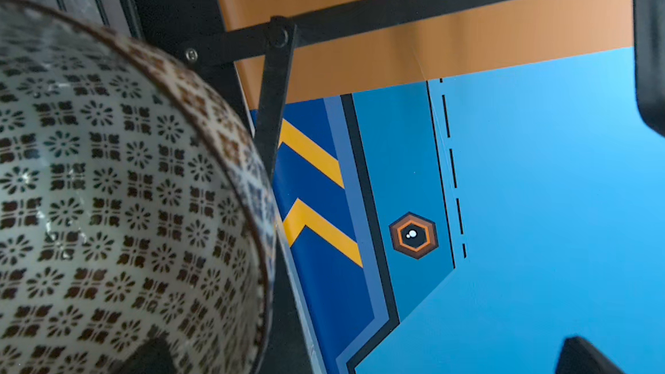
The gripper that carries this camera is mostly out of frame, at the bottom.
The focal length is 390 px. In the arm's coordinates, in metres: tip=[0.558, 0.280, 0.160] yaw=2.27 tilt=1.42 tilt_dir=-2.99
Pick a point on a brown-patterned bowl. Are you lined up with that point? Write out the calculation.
Brown-patterned bowl: pixel (88, 155)
Going straight down, the gripper lands at: (218, 360)
Offset right in the image ≈ -0.012 m
Offset up in the image ≈ 0.061 m
Image right, in the arm's axes = (cos(yaw), sin(yaw)) = (cos(2.27), sin(2.27)) = (-0.644, 0.765)
Image up, in the arm's axes = (-sin(yaw), cos(yaw)) = (-0.765, -0.644)
Move = offset right * image right + offset up * image up = -0.012 * (-0.644, 0.765) + 0.061 * (-0.765, -0.644) = (-0.039, -0.048) m
New position = tip + move = (0.558, 0.280) + (-0.039, -0.048) = (0.519, 0.232) m
Length of the move = sqrt((-0.039)^2 + (-0.048)^2) = 0.062 m
Lined up (within 0.02 m)? 0.062 >= 0.02, so no
